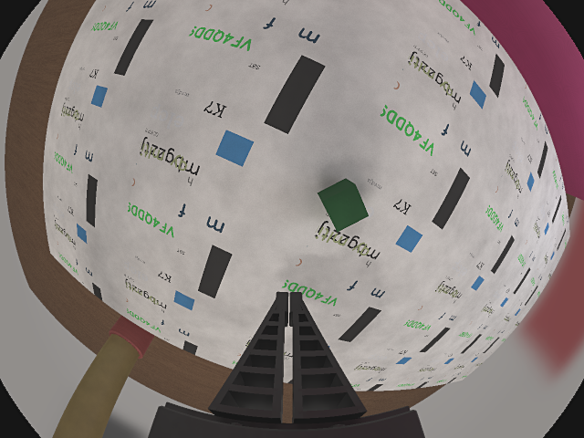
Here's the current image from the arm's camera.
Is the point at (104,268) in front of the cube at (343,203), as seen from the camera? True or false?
false
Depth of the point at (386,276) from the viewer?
Somewhere near 22.4 cm.
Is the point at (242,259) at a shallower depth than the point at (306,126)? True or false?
false
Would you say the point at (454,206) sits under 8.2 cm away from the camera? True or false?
false
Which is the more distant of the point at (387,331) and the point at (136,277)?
The point at (387,331) is more distant.
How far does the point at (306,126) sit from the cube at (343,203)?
Around 7.5 cm.
